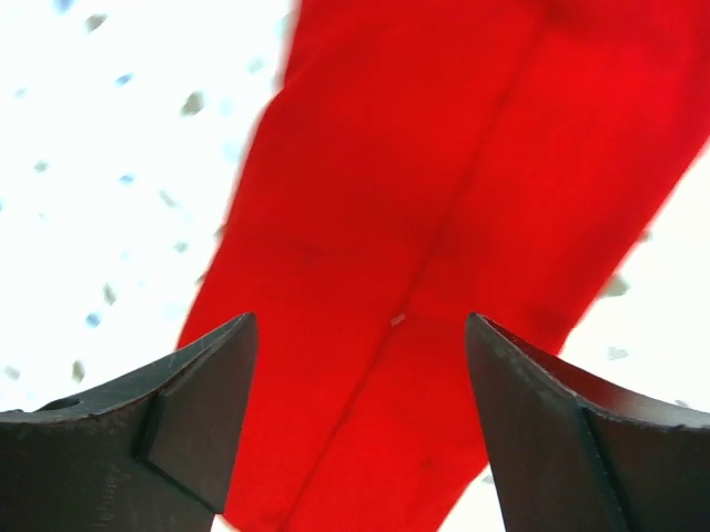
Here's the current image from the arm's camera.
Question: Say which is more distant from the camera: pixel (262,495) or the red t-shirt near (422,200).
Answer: pixel (262,495)

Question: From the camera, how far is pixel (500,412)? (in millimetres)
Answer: 113 millimetres

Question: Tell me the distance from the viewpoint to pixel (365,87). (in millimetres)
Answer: 219 millimetres

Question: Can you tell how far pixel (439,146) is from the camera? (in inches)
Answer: 8.6 inches

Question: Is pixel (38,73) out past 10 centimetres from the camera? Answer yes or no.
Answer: yes

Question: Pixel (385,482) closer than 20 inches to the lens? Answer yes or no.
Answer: yes

